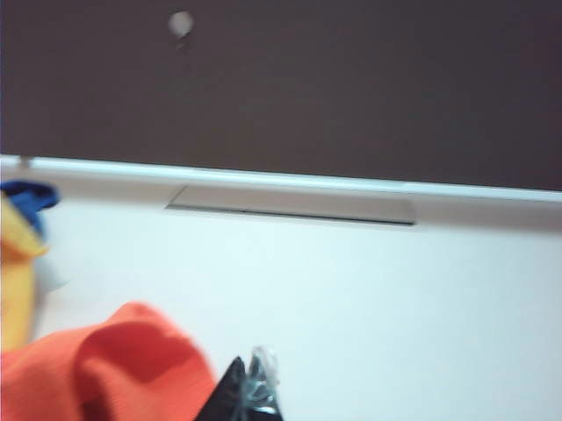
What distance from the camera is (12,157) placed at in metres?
0.730

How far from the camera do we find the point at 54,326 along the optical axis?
1.183ft

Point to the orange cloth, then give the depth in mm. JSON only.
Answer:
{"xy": [105, 367], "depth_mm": 248}

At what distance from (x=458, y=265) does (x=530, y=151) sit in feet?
0.946

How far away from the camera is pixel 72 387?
0.753ft

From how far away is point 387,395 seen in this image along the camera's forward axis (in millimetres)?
308

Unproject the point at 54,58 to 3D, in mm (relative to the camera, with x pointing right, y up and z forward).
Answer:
(-374, 243, 646)

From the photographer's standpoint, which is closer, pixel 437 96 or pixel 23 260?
pixel 23 260

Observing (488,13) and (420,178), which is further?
(420,178)

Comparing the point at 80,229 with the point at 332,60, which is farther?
the point at 332,60

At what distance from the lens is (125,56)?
0.635 meters

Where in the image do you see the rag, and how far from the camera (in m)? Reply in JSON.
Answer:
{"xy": [16, 281], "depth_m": 0.359}

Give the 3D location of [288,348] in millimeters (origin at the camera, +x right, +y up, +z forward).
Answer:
(2, -121, 347)

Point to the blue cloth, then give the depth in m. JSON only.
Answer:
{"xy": [27, 194], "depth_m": 0.594}

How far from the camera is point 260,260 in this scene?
0.475 m

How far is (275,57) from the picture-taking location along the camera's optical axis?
0.616m

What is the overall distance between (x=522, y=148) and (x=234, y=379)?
2.250ft

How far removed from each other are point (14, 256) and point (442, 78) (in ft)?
1.943

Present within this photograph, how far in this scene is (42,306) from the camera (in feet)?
1.263

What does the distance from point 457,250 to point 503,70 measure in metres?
0.287
